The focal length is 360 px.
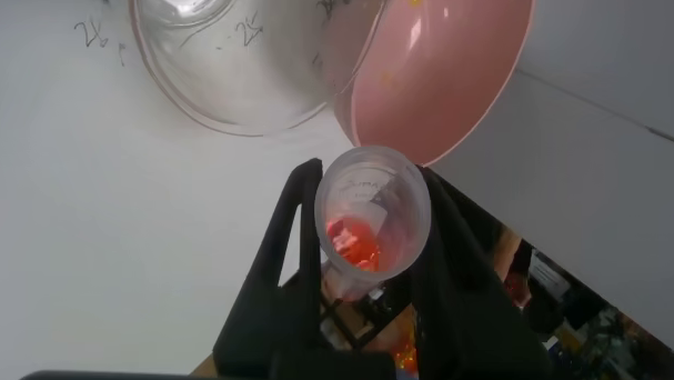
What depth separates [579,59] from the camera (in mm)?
331

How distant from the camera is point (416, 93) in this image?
11.61 inches

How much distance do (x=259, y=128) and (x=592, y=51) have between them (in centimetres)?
29.2

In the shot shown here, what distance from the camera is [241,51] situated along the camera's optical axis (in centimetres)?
21.5

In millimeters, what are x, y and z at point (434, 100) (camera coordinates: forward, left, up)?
(291, -79, 72)

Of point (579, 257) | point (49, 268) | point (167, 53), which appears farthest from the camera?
point (579, 257)

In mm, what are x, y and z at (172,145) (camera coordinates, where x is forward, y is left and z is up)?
(224, 103, 28)

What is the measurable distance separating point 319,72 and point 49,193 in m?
0.182

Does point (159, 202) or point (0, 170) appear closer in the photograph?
point (0, 170)

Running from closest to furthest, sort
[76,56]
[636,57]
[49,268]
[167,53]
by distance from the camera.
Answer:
[76,56], [167,53], [49,268], [636,57]

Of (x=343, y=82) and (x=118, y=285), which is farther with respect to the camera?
(x=118, y=285)

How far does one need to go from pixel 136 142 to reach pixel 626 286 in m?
0.528

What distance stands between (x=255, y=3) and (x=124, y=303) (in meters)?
0.240

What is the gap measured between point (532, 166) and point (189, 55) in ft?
1.514

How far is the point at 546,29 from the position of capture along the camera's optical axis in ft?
1.086

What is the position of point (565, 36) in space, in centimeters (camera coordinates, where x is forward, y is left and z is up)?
(32.0, -20.3, 13.6)

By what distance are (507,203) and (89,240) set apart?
56.9cm

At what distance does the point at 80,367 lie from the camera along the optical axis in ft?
0.949

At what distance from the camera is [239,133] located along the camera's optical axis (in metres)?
0.248

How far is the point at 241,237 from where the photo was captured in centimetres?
31.3

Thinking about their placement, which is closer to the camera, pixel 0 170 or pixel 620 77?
pixel 0 170

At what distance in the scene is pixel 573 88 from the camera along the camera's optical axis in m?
0.365

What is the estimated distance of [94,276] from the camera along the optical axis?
0.245 meters
